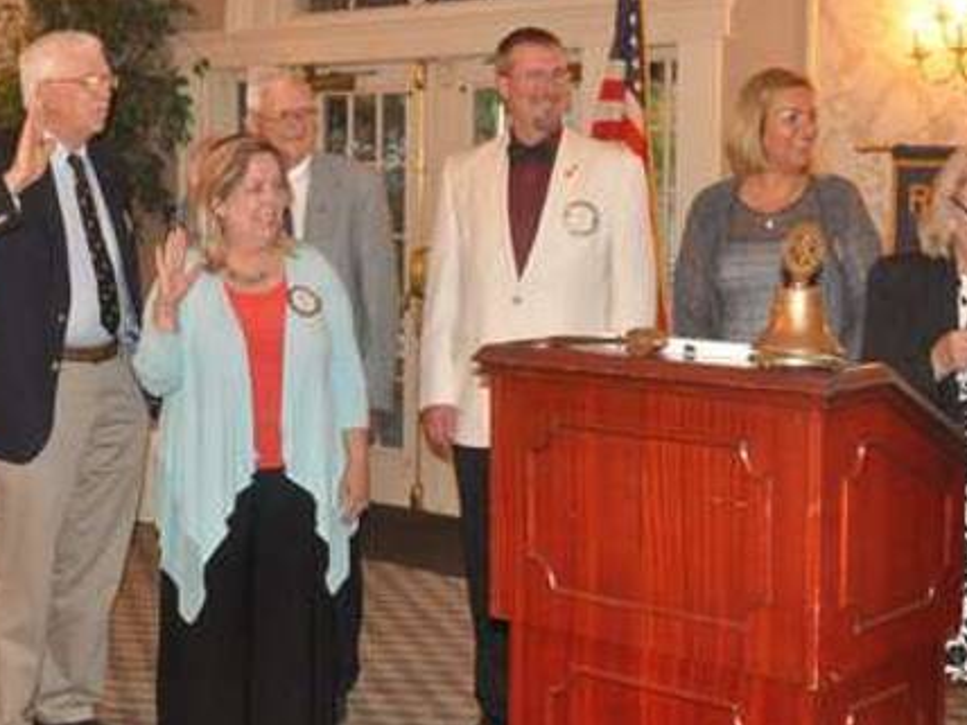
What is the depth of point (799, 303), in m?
2.297
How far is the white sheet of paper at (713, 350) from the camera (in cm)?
228.9
